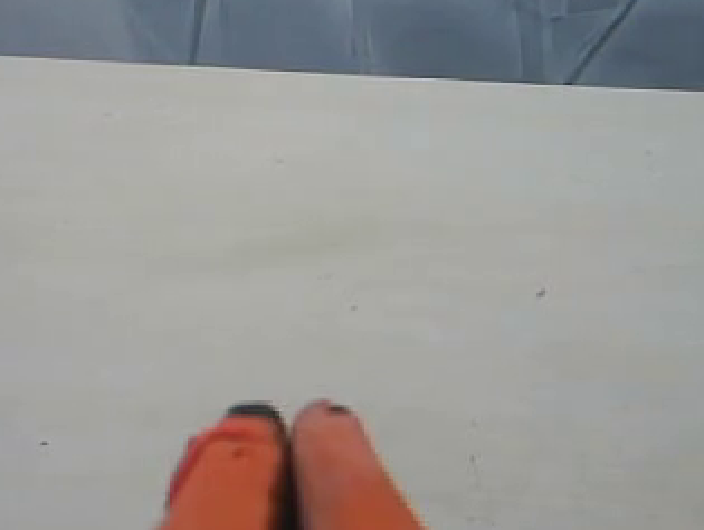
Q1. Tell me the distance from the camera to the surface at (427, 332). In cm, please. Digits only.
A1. 46.3

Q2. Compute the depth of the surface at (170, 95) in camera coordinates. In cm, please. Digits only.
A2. 65.0

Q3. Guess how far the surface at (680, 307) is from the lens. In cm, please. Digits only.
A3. 48.6

